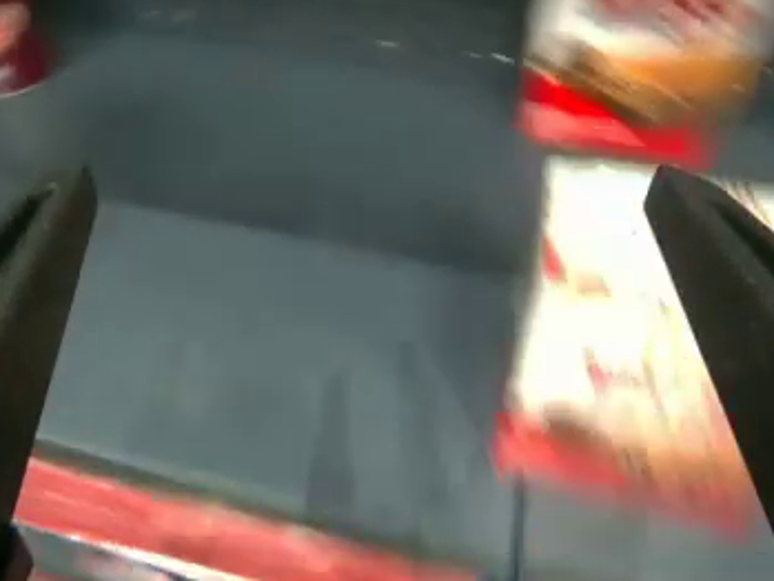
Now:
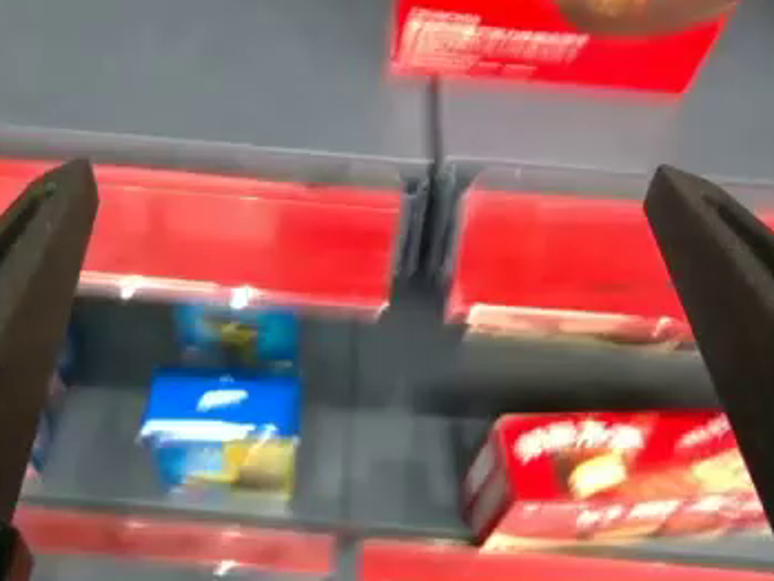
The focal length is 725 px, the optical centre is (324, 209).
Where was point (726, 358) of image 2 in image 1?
on the gripper
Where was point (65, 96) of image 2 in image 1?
[255, 465]
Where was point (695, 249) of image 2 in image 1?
on the gripper
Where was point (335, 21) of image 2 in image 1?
[462, 414]
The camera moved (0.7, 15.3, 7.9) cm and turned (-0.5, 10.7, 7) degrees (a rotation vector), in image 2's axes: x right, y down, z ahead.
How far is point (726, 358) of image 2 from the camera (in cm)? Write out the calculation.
Same point in image 1: it moves with the camera, so can't triangulate
Estimated depth ≈ 10.0 cm
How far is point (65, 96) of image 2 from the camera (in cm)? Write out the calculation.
Same point in image 1: (255, 465)
Lens distortion: small
Without the rotation = (255, 465) rotated by (0.5, -10.7, -7) degrees = (148, 481)
Shift in y = 481 - 96 = 385 px
Pixels from centre = 481 - 209 = 272 px
Depth = (focal length × move down - pixels from centre × move ahead) / shift = (725 × 15.3 - 272 × 7.9) / 385 = (11092.5 - 2148.8) / 385 = 8943.7 / 385 = 23.2 cm
